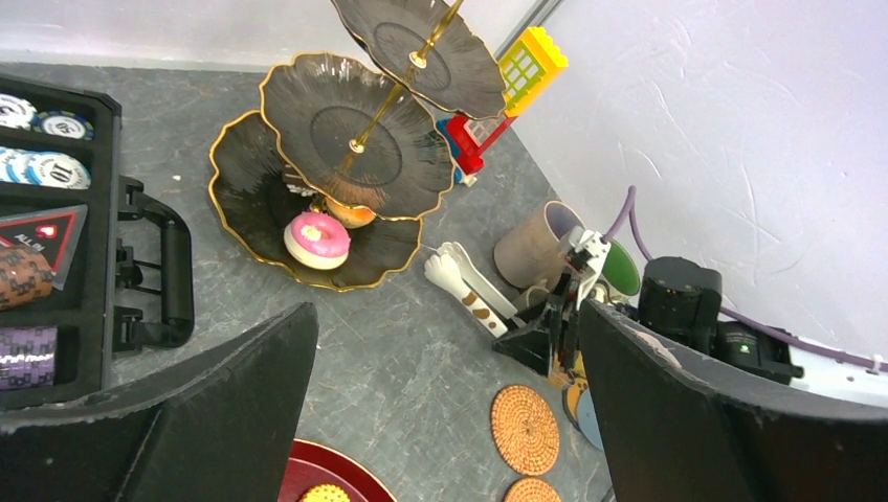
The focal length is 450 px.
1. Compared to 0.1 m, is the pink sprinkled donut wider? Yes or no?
no
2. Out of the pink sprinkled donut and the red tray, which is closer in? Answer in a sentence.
In this photo, of the pink sprinkled donut and the red tray, the one closer to the camera is the red tray.
